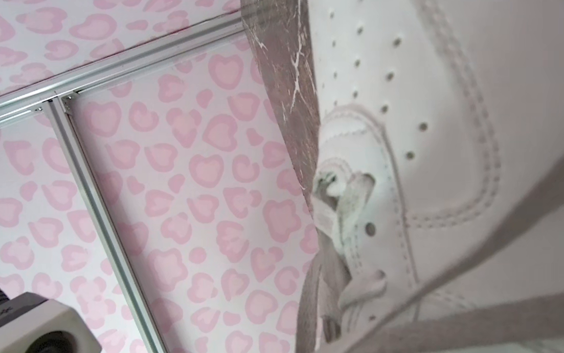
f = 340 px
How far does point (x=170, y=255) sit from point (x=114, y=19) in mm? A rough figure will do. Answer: 410mm
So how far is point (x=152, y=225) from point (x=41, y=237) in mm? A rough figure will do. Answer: 217mm
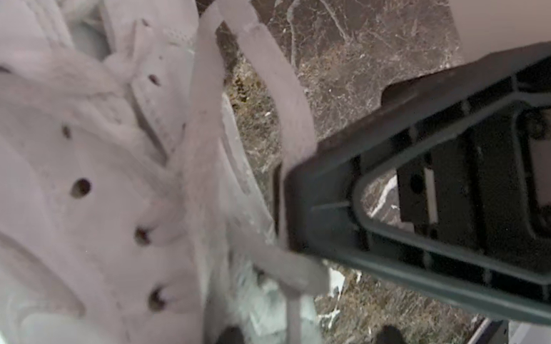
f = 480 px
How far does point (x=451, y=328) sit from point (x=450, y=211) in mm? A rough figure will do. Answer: 363mm
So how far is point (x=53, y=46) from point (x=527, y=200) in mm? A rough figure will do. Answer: 114mm
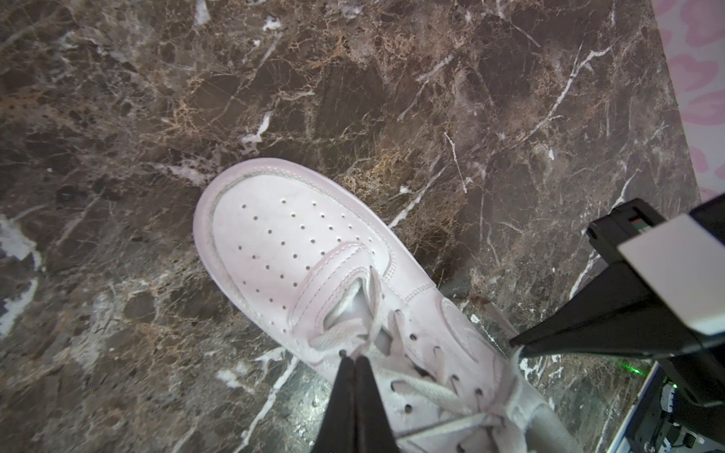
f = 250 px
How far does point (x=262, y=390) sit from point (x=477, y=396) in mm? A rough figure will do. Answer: 136mm
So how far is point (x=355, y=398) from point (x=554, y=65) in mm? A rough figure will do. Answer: 368mm
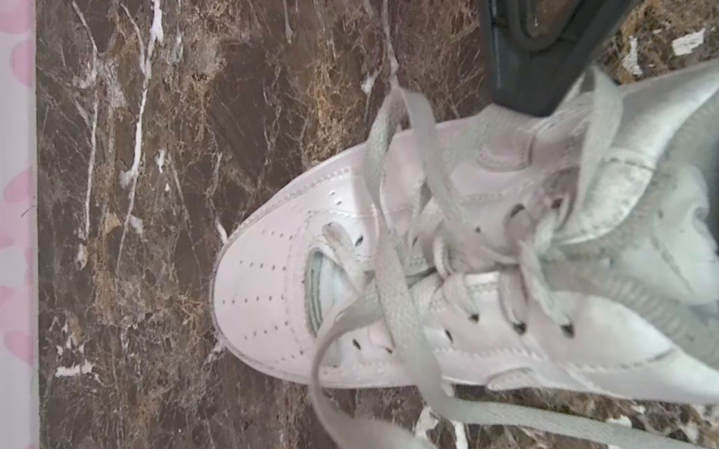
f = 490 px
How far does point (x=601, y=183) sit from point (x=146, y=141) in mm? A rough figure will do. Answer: 290mm
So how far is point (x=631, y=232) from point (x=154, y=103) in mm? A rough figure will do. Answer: 294mm
